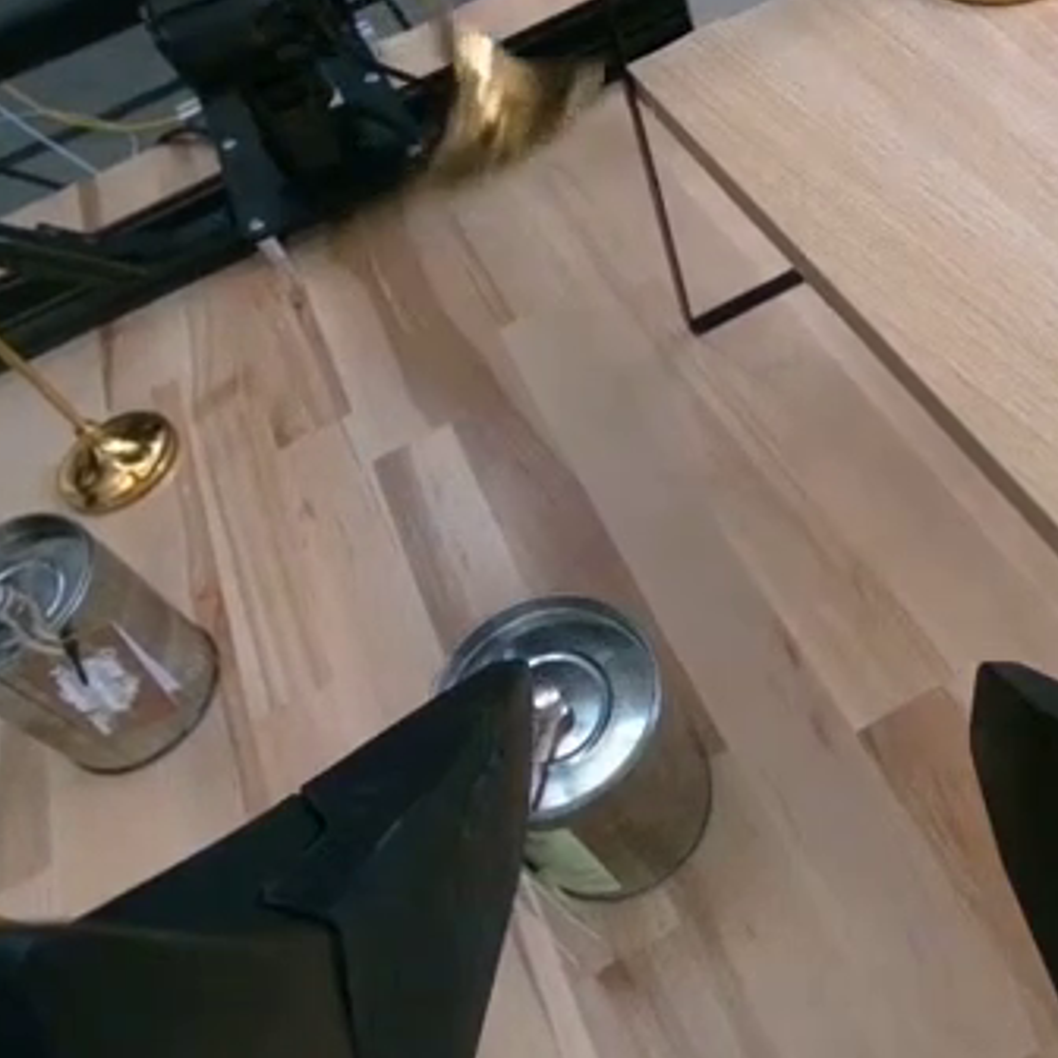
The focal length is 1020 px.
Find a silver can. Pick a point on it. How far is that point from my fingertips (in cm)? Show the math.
Where the fingertips would meet: pixel (777, 702), depth ≈ 10.9 cm
Silver can: pixel (48, 634), depth ≈ 37.6 cm
Forward = object depth - fingertip depth = 37.6 - 10.9 = 26.7 cm
Right of the fingertips ≈ -24.5 cm
Down from the fingertips ≈ 2.1 cm
Straight-line distance = sqrt(forward^2 + right^2 + down^2) = sqrt(26.7^2 + (-24.5)^2 + 2.1^2) = 36.3 cm
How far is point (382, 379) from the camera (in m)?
0.553
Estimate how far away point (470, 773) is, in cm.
8.0
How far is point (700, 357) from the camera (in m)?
0.511
